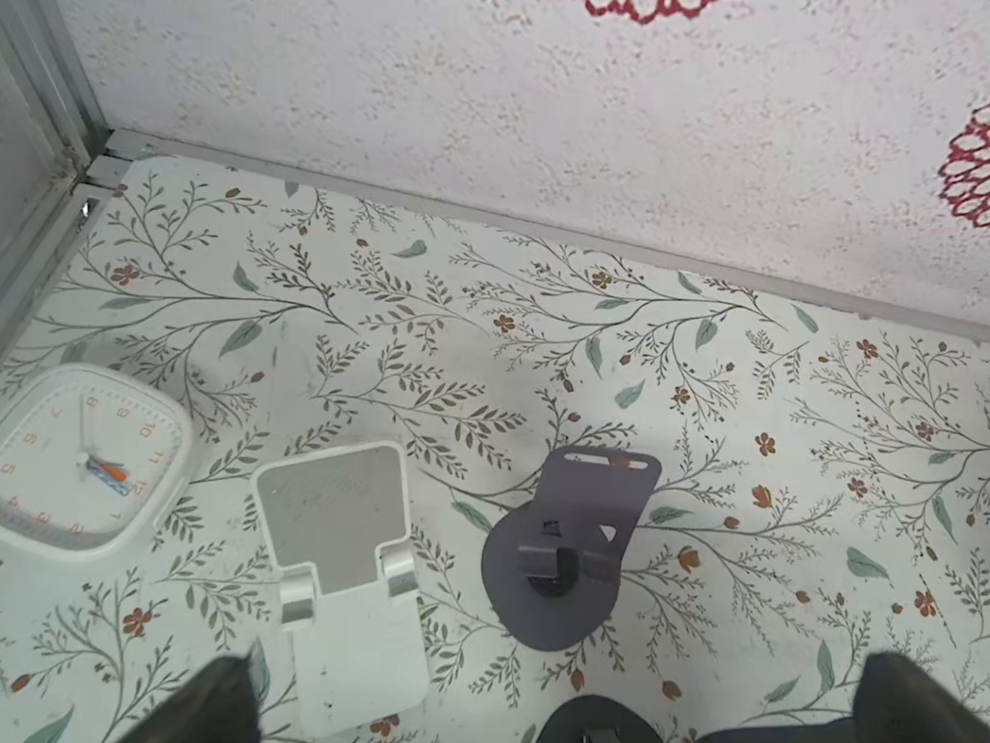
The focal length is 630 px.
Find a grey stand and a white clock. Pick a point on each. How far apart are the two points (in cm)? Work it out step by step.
Grey stand: pixel (579, 537), depth ≈ 33.7 cm
White clock: pixel (68, 482), depth ≈ 32.8 cm
Gap across the image ≈ 26.4 cm
Depth gap = 33.7 − 32.8 = 0.9 cm
Straight-line distance = √(gap across the image² + depth gap²) = √(26.4² + 0.9²) = 26.4 cm
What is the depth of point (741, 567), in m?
0.412
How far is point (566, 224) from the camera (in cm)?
55.7
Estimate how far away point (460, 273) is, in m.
0.486
